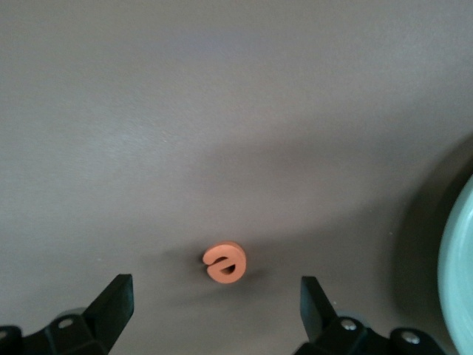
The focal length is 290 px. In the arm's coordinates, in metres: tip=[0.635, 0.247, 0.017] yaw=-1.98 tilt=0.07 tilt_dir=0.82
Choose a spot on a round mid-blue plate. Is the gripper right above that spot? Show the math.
Round mid-blue plate: at (455, 257)
Spot straight below the gripper: (221, 276)
Offset right in the picture: about 0.123 m
Offset up in the picture: about 0.020 m
Picture right, in the arm's axes = (cos(yaw), sin(yaw)) = (cos(-1.98), sin(-1.98)) = (-0.398, -0.917)
Picture up, in the arm's axes = (-sin(yaw), cos(yaw)) = (0.917, -0.398)
Move = offset right * picture right + offset up * picture up = 0.123 * (-0.398, -0.917) + 0.020 * (0.917, -0.398) = (-0.031, -0.121) m
Goal = tip + move = (0.635, 0.247) + (-0.031, -0.121) = (0.604, 0.126) m
Length of the move = sqrt((-0.031)^2 + (-0.121)^2) = 0.125 m
Lined up (within 0.02 m)? 0.125 >= 0.02, so no
